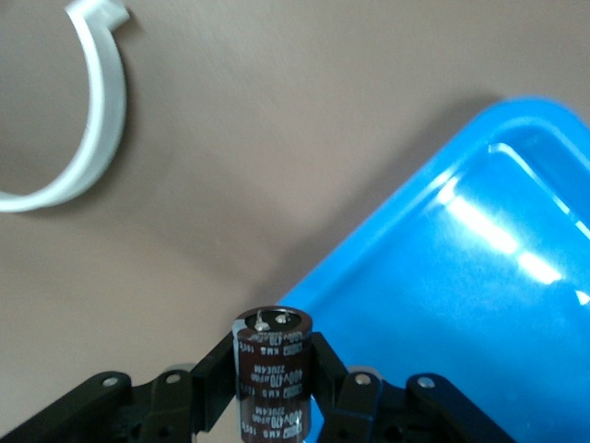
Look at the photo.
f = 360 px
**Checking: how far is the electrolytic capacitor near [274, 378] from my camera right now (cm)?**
12.4 cm

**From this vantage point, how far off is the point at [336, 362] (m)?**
0.130 m

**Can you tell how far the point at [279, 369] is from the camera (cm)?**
12.3 cm

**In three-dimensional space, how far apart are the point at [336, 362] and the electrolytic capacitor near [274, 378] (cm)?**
2.4 cm

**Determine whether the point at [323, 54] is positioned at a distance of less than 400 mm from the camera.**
Yes

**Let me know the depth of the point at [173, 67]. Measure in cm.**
23.3 cm

